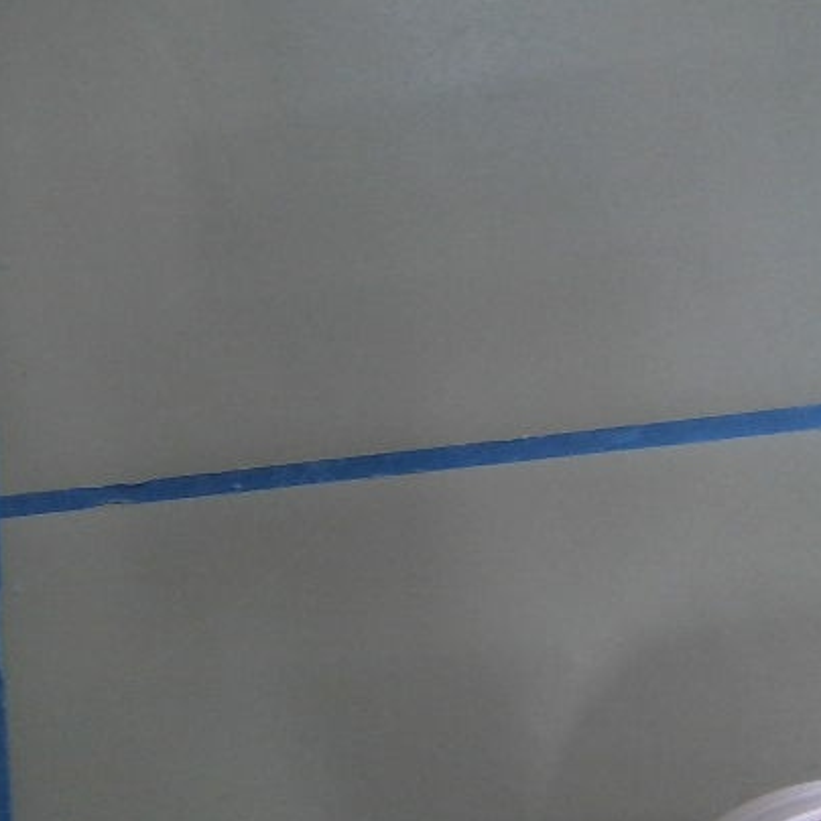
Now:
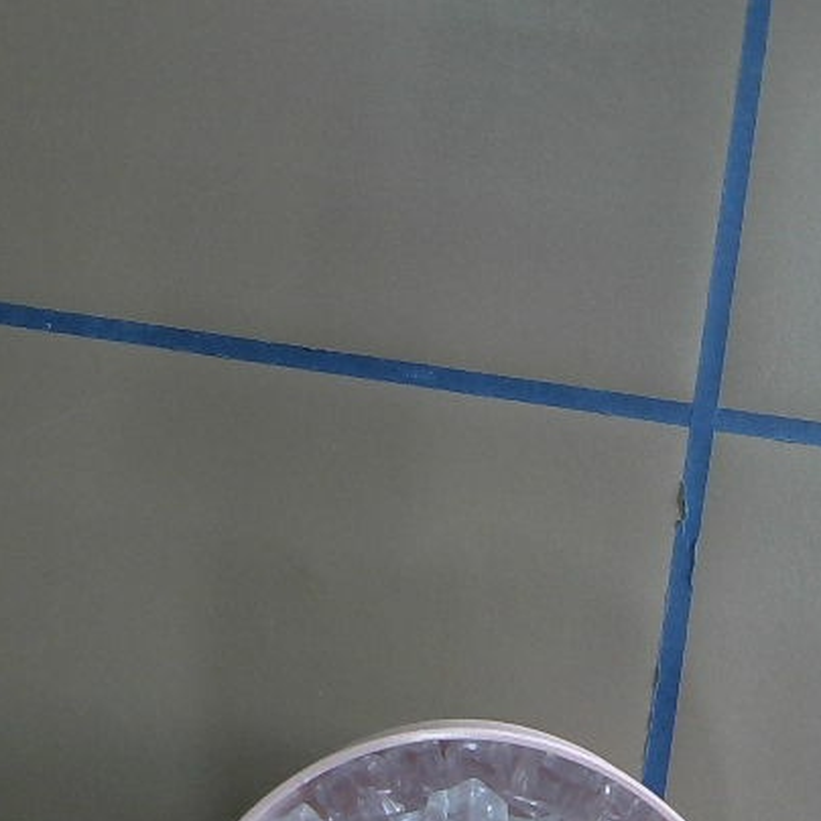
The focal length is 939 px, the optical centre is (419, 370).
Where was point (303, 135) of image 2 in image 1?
[438, 229]
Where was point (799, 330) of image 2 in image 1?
out of view
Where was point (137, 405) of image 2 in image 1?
[347, 542]
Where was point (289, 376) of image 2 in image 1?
[492, 474]
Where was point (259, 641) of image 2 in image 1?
[537, 747]
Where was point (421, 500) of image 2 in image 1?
[661, 564]
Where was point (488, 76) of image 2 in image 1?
[607, 121]
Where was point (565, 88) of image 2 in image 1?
[689, 112]
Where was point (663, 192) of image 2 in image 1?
[818, 190]
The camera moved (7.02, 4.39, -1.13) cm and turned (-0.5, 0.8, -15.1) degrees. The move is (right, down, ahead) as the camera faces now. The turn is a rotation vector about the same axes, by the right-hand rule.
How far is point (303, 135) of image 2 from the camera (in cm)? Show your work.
In image 1: (438, 229)
Lens distortion: small
Corrected for the turn = (438, 229) rotated by (0.5, -0.8, 15.1) degrees = (462, 229)
Parallax in x = 462 − 303 = 159 px
Pixels from centre = 462 − 419 = 43 px
Depth = (focal length × move right − pixels from centre × move ahead) / parallax = (939 × 7.02 − 43 × (-1.13)) / 159 = (6591.78 − (-48.59)) / 159 = 6640.37 / 159 = 41.8 cm
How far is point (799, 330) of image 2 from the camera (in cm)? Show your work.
In image 1: out of view, so can't triangulate
Estimated depth ≈ 40.0 cm
